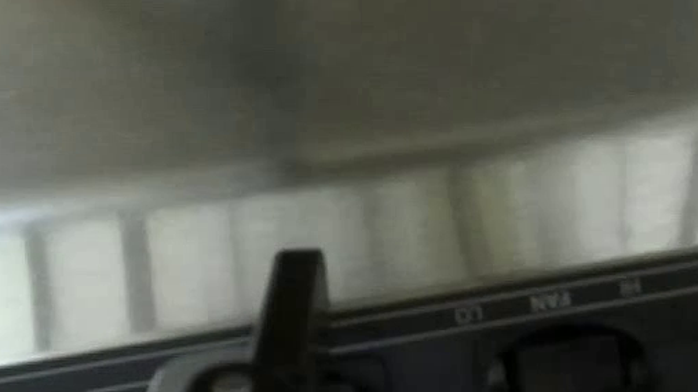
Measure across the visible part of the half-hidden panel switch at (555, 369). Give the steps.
Actual span ≈ 2.8 cm
Opposite edges: (486, 379), (646, 358)
Span in pixels = √((646 - 486)² + (379 - 358)²) = 161 px
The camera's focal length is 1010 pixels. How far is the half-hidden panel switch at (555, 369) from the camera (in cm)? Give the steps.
Distance from the camera = focal length × actual span / span in pixels = 1010 × 2.8 / 161 = 17.6 cm
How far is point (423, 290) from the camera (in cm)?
17.7
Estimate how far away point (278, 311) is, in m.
0.134
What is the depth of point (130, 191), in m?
0.177
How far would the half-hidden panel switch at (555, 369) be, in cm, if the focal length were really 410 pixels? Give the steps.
Distance from the camera = focal length × actual span / span in pixels = 410 × 2.8 / 161 = 7.1 cm
